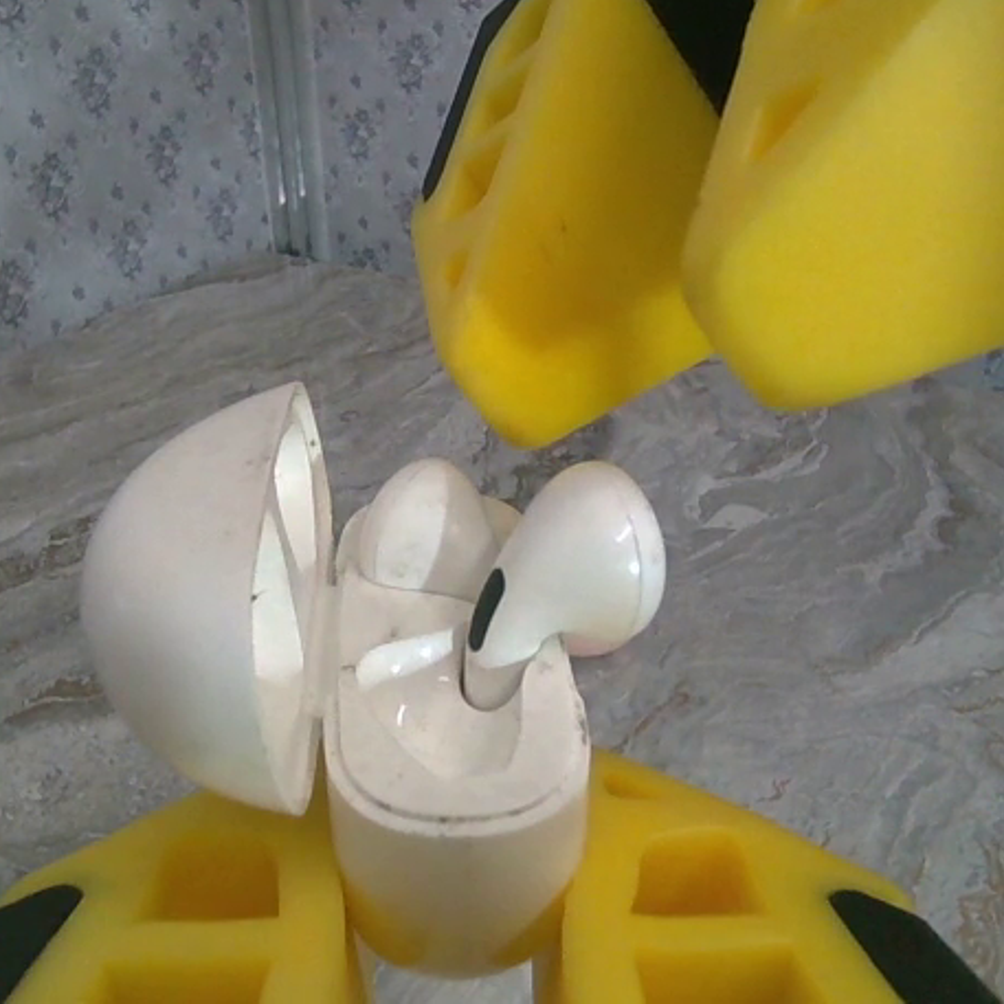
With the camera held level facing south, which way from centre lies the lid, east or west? east
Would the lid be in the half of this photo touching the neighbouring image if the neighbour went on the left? yes
